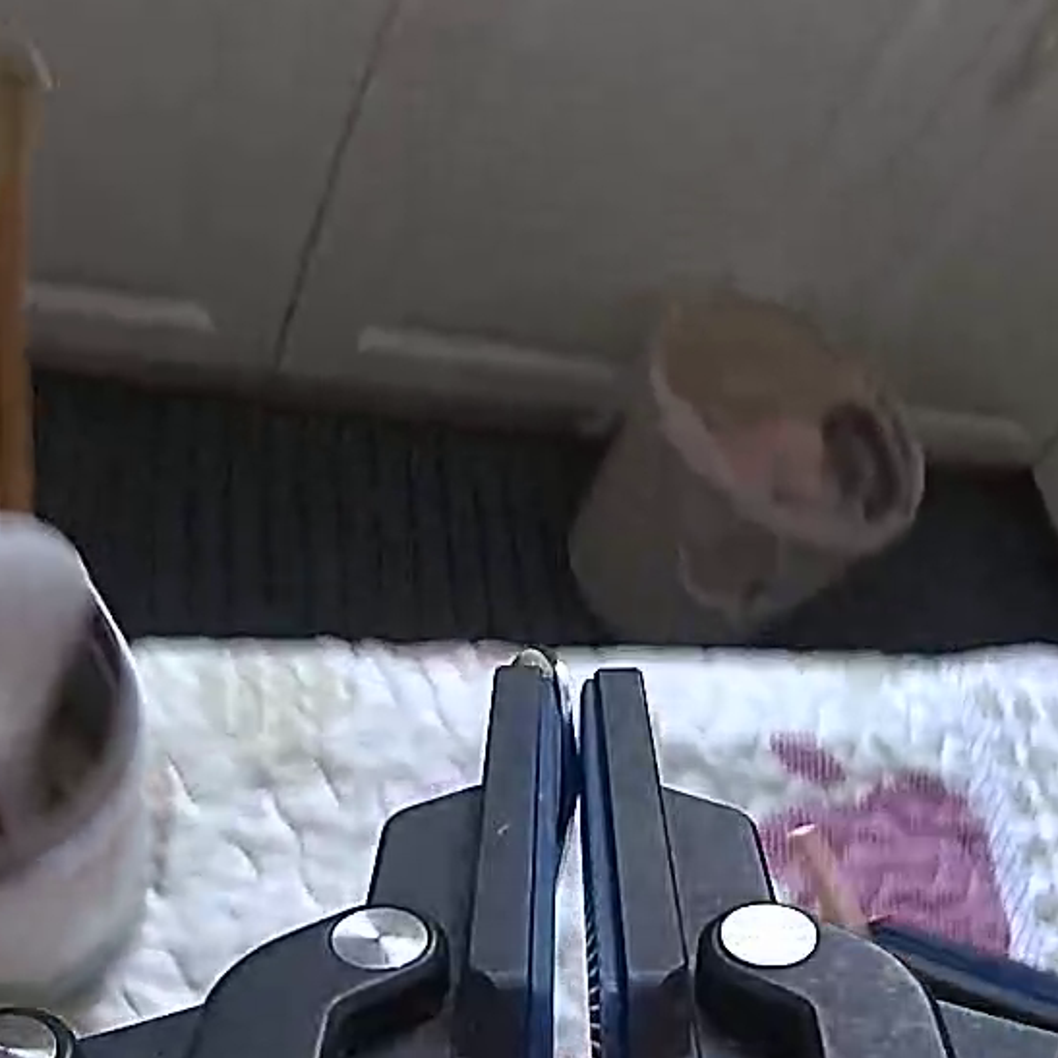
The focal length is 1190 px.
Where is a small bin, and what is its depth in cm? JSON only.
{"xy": [726, 490], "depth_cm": 90.6}
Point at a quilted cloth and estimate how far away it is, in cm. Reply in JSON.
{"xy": [995, 786], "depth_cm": 48.5}
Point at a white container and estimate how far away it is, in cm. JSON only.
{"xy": [28, 917], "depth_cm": 23.9}
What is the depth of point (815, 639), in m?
1.110
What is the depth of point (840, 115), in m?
0.925
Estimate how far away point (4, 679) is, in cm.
24.2
